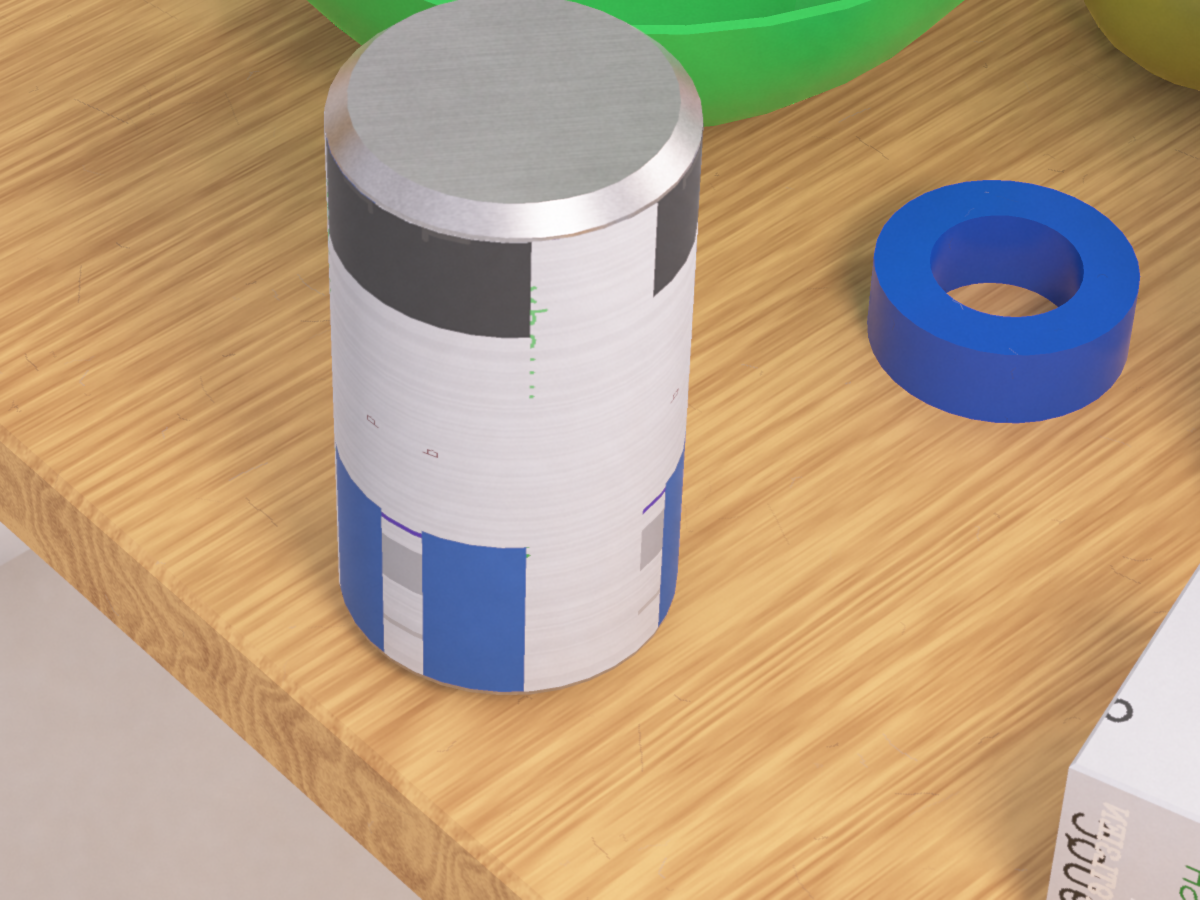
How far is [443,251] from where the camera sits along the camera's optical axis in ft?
2.09

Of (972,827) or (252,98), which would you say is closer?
(972,827)

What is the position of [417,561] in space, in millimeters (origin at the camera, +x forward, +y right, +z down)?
(692, -34, 21)

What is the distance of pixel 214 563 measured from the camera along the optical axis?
739mm

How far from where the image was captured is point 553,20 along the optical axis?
66.8 centimetres

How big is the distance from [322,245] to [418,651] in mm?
132

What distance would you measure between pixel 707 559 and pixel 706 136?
0.433ft

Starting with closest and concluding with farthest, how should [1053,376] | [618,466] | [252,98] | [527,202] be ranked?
[527,202], [618,466], [1053,376], [252,98]

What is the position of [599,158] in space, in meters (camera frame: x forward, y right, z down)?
(0.641, 0.000, -0.050)

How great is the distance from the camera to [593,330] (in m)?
0.65

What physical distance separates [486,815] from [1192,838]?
0.13 meters

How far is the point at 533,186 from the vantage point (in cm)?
63.5

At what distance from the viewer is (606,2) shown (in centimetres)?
86.6

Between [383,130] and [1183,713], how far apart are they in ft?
0.56

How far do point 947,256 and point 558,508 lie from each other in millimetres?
151

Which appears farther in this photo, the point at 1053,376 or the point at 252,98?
the point at 252,98

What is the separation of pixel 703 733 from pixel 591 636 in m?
0.03

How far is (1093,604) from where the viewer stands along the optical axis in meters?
0.74

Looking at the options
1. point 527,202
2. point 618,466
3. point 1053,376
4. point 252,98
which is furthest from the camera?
point 252,98

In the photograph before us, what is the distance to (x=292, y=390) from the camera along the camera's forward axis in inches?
30.52

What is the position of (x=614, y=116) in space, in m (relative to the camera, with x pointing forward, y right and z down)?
(0.649, 0.002, -0.058)

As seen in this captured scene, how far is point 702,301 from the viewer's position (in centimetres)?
79.8
